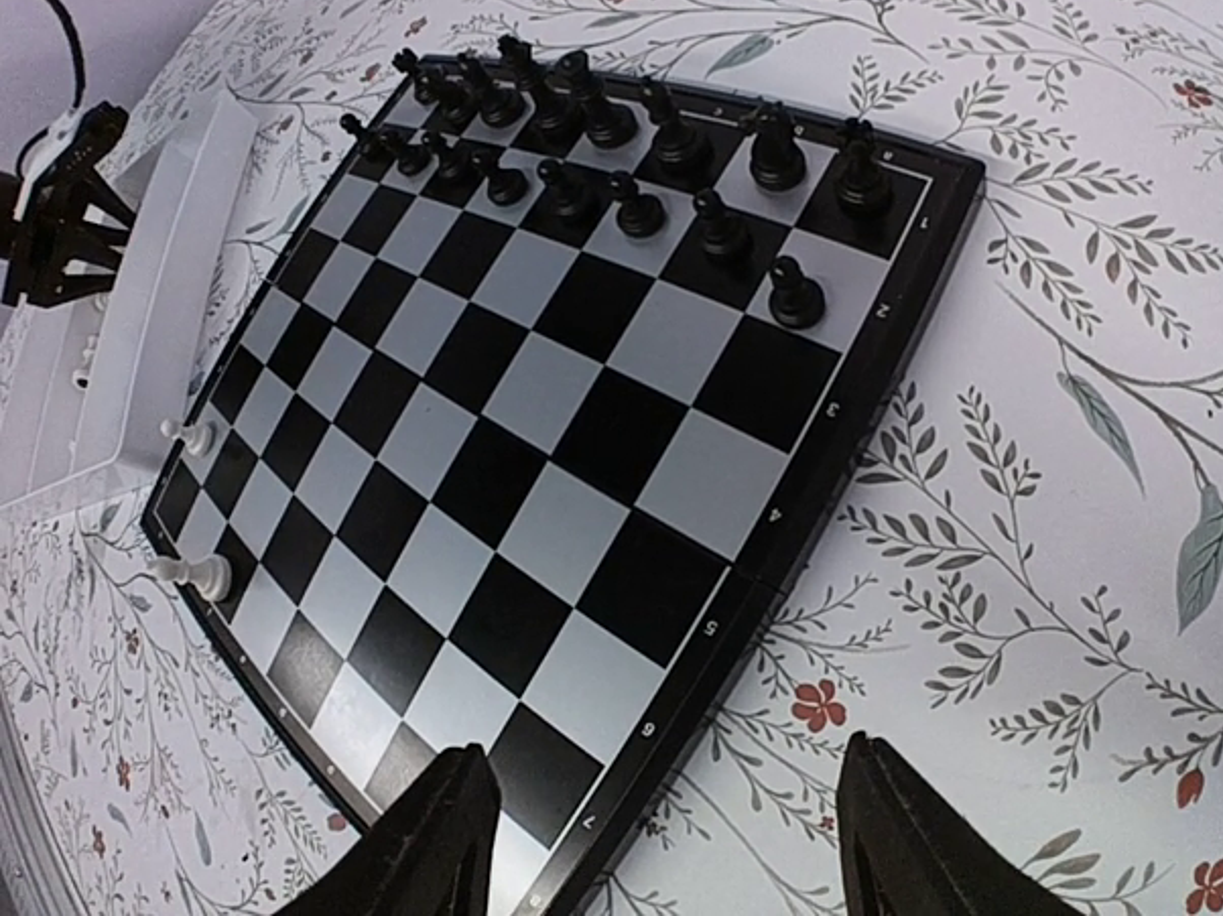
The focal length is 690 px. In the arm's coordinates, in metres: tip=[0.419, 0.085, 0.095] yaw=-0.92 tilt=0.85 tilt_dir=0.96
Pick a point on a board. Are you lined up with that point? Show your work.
Board: at (525, 468)
Where the gripper would land if lowered vertically: (773, 728)
Error right in the picture ≈ -0.067 m
Error up in the picture ≈ 0.077 m
Picture right, in the arm's axes = (cos(yaw), sin(yaw)) = (cos(-0.92), sin(-0.92)) = (0.606, -0.796)
Picture up, in the arm's axes = (-sin(yaw), cos(yaw)) = (0.796, 0.606)
Move = error right * picture right + error up * picture up = -0.067 * (0.606, -0.796) + 0.077 * (0.796, 0.606) = (0.021, 0.100) m
New position = tip + move = (0.419, 0.085) + (0.021, 0.100) = (0.440, 0.185) m
Length of the move = sqrt(0.021^2 + 0.100^2) = 0.102 m
Lined up (within 0.02 m)? 0.102 >= 0.02, so no
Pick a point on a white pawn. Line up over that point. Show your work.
White pawn: at (210, 575)
Where the gripper would land if lowered vertically: (773, 728)
Error right in the picture ≈ -0.212 m
Error up in the picture ≈ 0.046 m
Picture right, in the arm's axes = (cos(yaw), sin(yaw)) = (cos(-0.92), sin(-0.92)) = (0.606, -0.796)
Picture up, in the arm's axes = (-sin(yaw), cos(yaw)) = (0.796, 0.606)
Move = error right * picture right + error up * picture up = -0.212 * (0.606, -0.796) + 0.046 * (0.796, 0.606) = (-0.092, 0.197) m
New position = tip + move = (0.419, 0.085) + (-0.092, 0.197) = (0.327, 0.282) m
Length of the move = sqrt((-0.092)^2 + 0.197^2) = 0.217 m
Already lined up (within 0.02 m)? 0.217 >= 0.02, so no
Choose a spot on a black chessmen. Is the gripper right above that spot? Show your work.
Black chessmen: at (638, 220)
Where the gripper would land if lowered vertically: (773, 728)
Error right in the picture ≈ -0.026 m
Error up in the picture ≈ 0.152 m
Picture right, in the arm's axes = (cos(yaw), sin(yaw)) = (cos(-0.92), sin(-0.92)) = (0.606, -0.796)
Picture up, in the arm's axes = (-sin(yaw), cos(yaw)) = (0.796, 0.606)
Move = error right * picture right + error up * picture up = -0.026 * (0.606, -0.796) + 0.152 * (0.796, 0.606) = (0.105, 0.113) m
New position = tip + move = (0.419, 0.085) + (0.105, 0.113) = (0.524, 0.198) m
Length of the move = sqrt(0.105^2 + 0.113^2) = 0.154 m
Lined up (within 0.02 m)? 0.154 >= 0.02, so no
